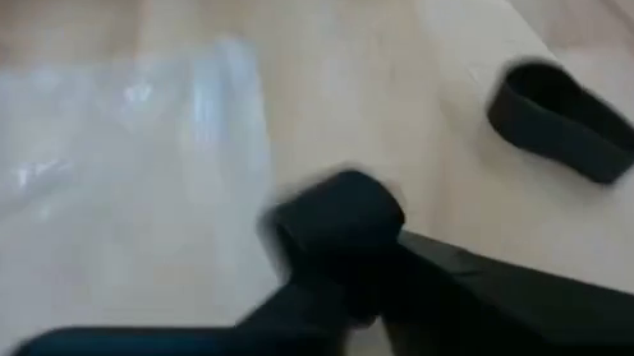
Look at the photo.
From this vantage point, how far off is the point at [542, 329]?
Approximately 4.5 centimetres.

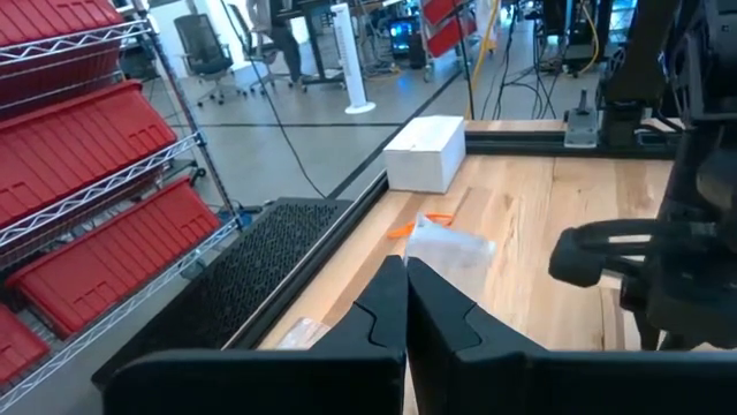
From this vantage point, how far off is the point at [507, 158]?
Approximately 69.3 centimetres.

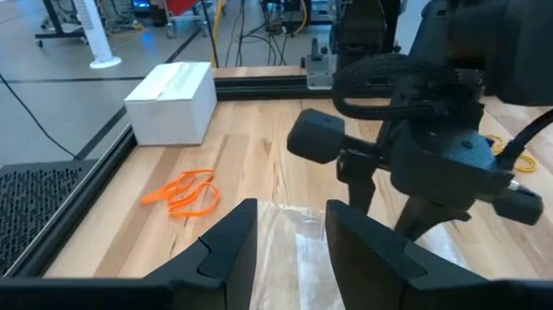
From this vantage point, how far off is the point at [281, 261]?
Approximately 32.0 centimetres.

